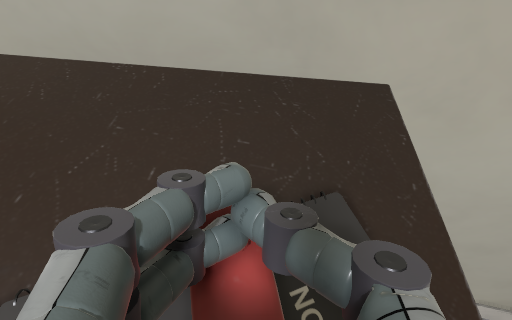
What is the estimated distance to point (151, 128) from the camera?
259 millimetres

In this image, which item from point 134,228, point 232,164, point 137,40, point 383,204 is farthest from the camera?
point 137,40

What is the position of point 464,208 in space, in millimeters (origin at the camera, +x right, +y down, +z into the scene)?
(379, 88, 555)

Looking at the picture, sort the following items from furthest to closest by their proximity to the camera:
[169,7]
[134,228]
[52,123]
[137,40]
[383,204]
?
1. [137,40]
2. [169,7]
3. [52,123]
4. [383,204]
5. [134,228]

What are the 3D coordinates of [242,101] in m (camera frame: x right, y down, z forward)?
(-0.013, -0.055, 0.289)

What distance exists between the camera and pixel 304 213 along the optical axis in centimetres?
10.5

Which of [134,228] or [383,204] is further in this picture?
[383,204]

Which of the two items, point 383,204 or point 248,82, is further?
point 248,82

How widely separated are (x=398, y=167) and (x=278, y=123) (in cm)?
10.8

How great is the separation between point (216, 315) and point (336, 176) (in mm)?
157

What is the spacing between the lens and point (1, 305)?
0.16 m

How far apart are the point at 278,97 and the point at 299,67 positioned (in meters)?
0.12

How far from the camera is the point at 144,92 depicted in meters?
0.29

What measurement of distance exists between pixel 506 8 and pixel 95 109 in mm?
404

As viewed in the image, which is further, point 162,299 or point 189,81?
point 189,81

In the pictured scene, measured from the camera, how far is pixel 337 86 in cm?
31.4

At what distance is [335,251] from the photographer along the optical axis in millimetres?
87

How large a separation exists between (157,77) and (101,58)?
0.21m

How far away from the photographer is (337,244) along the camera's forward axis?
0.291ft

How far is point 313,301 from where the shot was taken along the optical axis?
0.17m

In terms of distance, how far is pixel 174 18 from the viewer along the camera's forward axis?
380 mm

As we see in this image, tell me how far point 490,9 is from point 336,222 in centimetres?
28.3

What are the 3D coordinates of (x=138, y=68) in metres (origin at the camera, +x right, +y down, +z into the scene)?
(-0.118, -0.092, 0.307)
